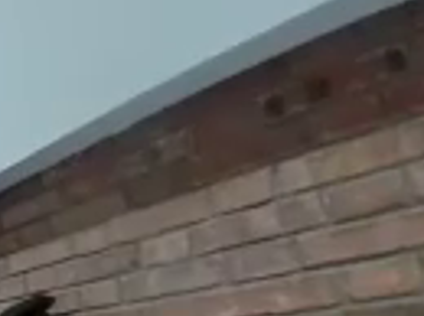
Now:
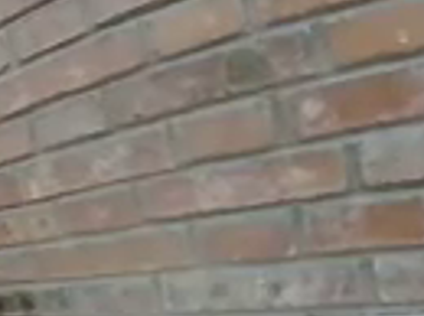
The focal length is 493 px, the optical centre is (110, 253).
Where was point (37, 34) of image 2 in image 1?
[250, 263]
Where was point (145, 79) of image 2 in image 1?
[338, 314]
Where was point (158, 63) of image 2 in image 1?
[350, 304]
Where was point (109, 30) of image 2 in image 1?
[312, 273]
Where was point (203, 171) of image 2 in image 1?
out of view
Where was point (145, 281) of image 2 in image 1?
out of view
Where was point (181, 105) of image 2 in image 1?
out of view
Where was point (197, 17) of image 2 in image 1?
[384, 275]
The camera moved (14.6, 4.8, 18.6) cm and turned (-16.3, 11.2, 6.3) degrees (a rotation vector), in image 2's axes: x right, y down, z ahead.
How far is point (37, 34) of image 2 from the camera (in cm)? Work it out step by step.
Same point in image 1: (250, 263)
Lens distortion: too large to triangulate
Depth ≈ 55.4 cm
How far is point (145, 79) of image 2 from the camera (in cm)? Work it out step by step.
Same point in image 1: (338, 314)
Lens distortion: too large to triangulate
Depth ≈ 50.7 cm
